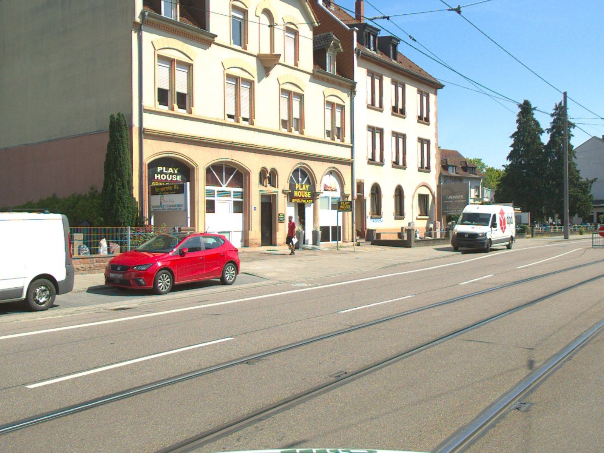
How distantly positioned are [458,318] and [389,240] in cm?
3011

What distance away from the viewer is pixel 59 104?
1056 inches

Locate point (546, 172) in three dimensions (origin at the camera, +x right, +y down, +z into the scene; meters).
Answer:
(31.30, -6.56, 78.33)

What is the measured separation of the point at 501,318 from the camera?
33.6 feet

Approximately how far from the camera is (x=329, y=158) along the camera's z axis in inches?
1355

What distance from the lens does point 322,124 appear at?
34174 millimetres

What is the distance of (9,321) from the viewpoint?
38.2ft

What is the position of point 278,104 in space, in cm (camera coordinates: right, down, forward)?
(-123, -592, 3102)

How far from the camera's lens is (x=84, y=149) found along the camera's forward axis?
84.3 feet

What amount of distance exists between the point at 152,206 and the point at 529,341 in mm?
18098

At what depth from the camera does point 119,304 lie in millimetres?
14136

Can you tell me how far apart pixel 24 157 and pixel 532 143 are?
66.9 m

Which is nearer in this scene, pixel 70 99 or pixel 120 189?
pixel 120 189

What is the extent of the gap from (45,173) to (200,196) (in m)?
7.30

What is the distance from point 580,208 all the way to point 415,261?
59510mm

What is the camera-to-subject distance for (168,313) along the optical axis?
12383mm

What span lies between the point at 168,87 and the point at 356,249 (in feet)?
45.7

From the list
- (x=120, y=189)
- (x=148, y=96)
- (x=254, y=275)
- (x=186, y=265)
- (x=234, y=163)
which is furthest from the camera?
(x=234, y=163)

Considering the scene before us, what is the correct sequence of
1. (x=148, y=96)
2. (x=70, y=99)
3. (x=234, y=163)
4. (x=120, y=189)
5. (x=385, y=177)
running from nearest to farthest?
(x=120, y=189), (x=148, y=96), (x=70, y=99), (x=234, y=163), (x=385, y=177)

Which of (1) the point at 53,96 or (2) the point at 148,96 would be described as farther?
(1) the point at 53,96

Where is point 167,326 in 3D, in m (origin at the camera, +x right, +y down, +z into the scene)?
(-2.27, 1.62, 10.32)

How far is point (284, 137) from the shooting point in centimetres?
3142

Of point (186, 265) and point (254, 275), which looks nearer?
point (186, 265)
